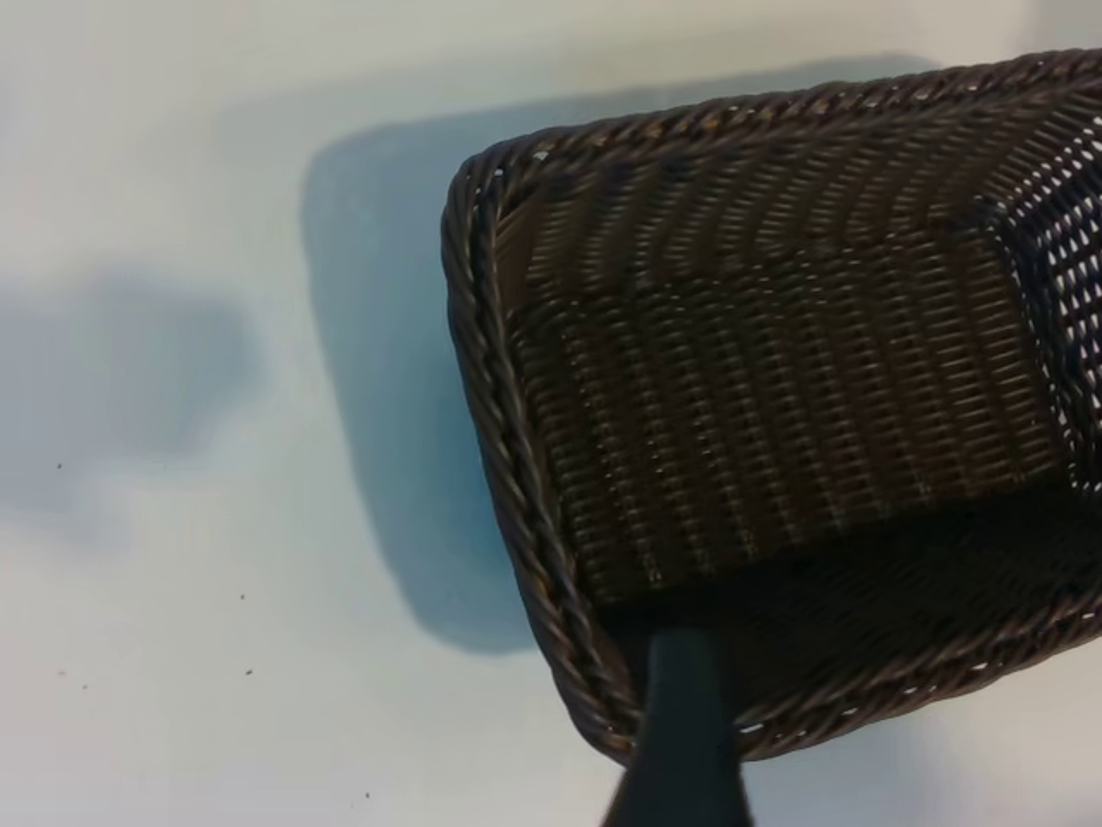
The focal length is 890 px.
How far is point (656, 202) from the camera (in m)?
0.237
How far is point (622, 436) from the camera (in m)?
0.259
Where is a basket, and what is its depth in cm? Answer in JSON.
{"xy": [779, 336], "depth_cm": 27.8}
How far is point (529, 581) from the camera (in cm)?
20.8
